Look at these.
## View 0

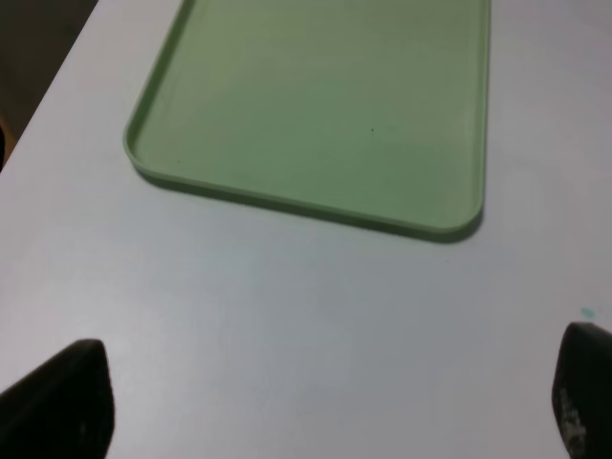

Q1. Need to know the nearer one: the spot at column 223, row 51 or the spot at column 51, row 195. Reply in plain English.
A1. Of the spot at column 223, row 51 and the spot at column 51, row 195, the shallower in depth is the spot at column 51, row 195.

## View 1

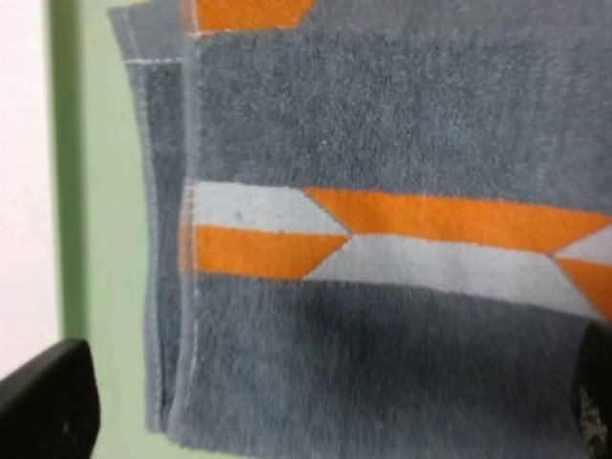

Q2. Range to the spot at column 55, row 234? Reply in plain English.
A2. In camera coordinates, the spot at column 55, row 234 has a depth of 255 millimeters.

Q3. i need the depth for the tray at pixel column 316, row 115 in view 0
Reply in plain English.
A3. The depth at the tray at pixel column 316, row 115 in view 0 is 463 millimeters.

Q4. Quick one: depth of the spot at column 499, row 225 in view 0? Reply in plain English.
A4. Along the camera's viewing axis, the spot at column 499, row 225 in view 0 is 424 millimeters out.

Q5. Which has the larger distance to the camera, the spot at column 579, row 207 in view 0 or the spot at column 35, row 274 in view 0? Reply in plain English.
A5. Of the spot at column 579, row 207 in view 0 and the spot at column 35, row 274 in view 0, the one with the larger depth is the spot at column 579, row 207 in view 0.

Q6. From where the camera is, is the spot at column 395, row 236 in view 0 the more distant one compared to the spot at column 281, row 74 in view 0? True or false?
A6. False.

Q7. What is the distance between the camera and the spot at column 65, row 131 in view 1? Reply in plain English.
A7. The spot at column 65, row 131 in view 1 appears at a camera distance of 241 millimeters.

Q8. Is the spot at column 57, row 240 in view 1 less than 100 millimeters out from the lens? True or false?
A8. False.

